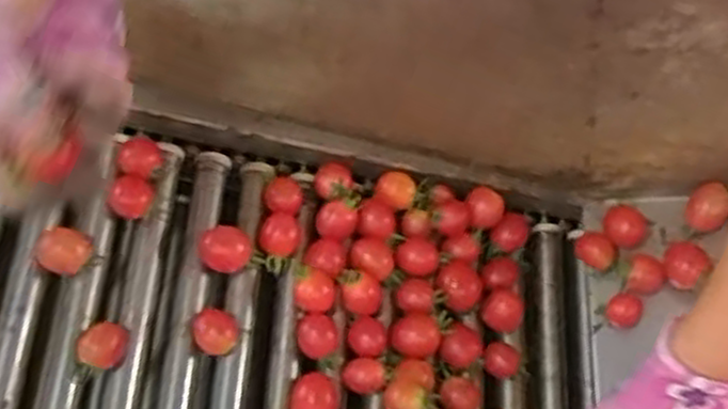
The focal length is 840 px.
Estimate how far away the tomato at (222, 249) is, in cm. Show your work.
Opposite edges: (197, 249), (253, 249)
Real size ≈ 3.5 cm
Apparent size = 253 - 197 = 56 px
Distance = focal length · real size / apparent size = 840 · 3.5 / 56 = 52.5 cm
